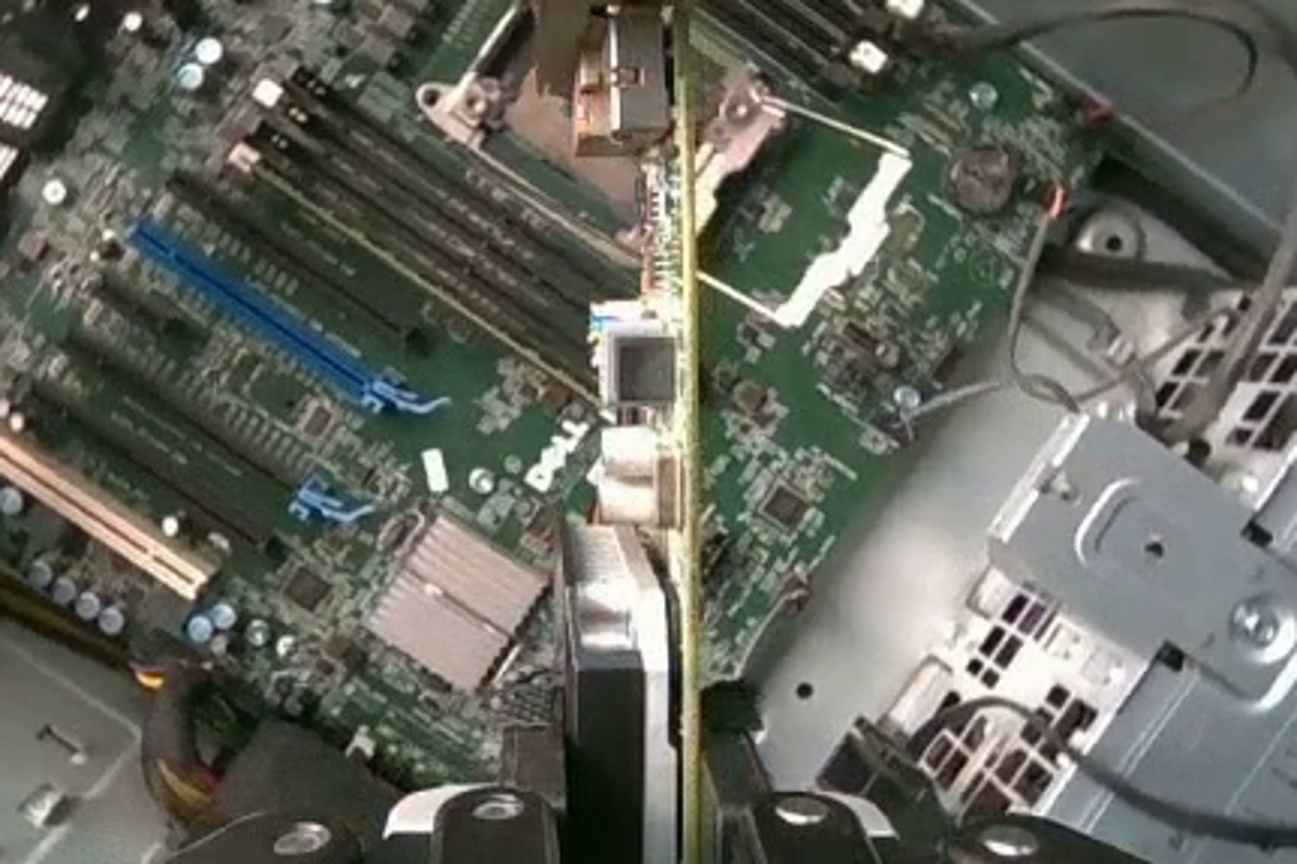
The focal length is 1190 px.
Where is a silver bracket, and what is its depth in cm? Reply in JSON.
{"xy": [1120, 537], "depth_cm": 31.0}
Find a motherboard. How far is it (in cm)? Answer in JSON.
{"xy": [257, 395], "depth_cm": 38.3}
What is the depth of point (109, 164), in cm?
37.9
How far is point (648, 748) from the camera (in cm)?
12.9
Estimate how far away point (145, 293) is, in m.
0.376
